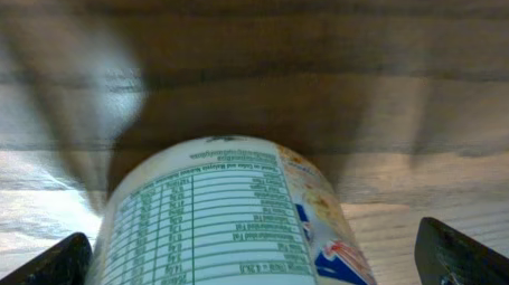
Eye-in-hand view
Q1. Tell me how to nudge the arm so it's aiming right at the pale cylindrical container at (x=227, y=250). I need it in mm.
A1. left: 3, up: 24

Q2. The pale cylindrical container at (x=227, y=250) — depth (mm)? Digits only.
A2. 64

